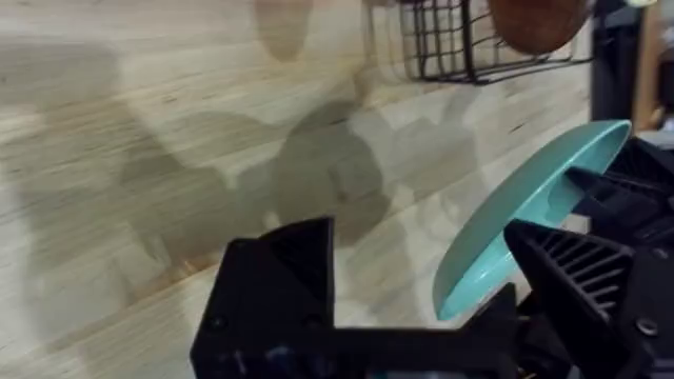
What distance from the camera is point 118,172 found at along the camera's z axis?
29.4 cm

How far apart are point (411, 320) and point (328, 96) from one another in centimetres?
33.7

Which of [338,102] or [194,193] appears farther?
[338,102]

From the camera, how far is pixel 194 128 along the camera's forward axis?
1.070ft

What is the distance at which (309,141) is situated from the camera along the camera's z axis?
1.319 feet

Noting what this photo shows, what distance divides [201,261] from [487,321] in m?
0.482

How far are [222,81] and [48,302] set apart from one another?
216mm

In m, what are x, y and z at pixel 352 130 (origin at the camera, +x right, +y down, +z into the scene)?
(0.021, -0.072, 0.438)

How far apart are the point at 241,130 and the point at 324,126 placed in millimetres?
97

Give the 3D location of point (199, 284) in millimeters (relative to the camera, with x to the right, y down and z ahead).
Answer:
(-120, 82, 343)

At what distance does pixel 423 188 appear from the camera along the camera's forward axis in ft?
1.746

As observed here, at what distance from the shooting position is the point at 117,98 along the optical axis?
0.947 feet

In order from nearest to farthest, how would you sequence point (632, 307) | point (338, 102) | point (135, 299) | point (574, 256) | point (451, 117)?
point (632, 307), point (574, 256), point (135, 299), point (338, 102), point (451, 117)

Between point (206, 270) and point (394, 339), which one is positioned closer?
point (394, 339)

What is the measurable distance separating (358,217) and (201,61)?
0.789 ft

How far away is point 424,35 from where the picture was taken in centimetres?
49.6

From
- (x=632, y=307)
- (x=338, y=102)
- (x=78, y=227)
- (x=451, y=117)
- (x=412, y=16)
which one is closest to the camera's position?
(x=632, y=307)

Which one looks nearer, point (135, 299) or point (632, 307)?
point (632, 307)

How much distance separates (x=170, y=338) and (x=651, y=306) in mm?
334

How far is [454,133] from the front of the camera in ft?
1.847

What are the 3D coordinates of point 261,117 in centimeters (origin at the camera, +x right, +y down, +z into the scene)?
(-6.9, -7.2, 36.5)

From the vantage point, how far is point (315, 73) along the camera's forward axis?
0.398m

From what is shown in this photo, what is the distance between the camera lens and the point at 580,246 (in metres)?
0.142
